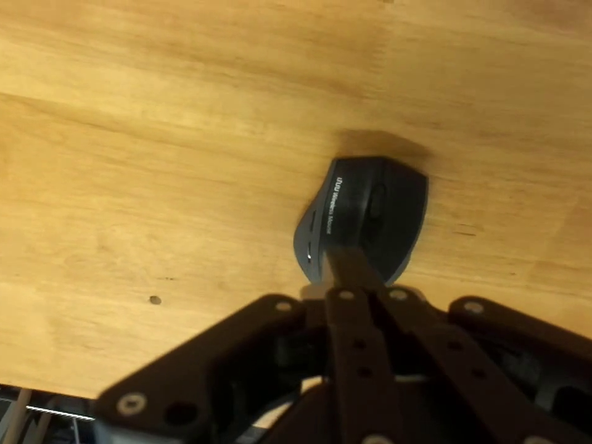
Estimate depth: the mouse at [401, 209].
Roughly 0.23 metres.
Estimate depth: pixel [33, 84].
Roughly 0.23 metres.
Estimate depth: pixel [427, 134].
Roughly 0.24 metres.
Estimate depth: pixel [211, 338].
Roughly 0.11 metres.
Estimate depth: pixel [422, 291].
Roughly 0.31 metres.
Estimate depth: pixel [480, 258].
Roughly 0.29 metres.
